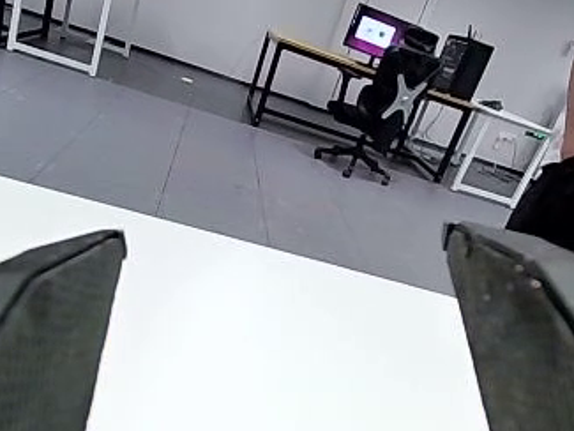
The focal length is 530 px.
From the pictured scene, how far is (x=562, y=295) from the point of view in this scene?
0.07 metres

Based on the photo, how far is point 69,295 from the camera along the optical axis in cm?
8.3

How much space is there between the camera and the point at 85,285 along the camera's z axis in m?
0.09

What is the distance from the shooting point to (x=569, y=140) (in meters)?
0.74

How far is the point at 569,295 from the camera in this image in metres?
0.07

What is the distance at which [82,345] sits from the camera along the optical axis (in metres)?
0.09

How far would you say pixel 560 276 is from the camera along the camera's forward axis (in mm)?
68
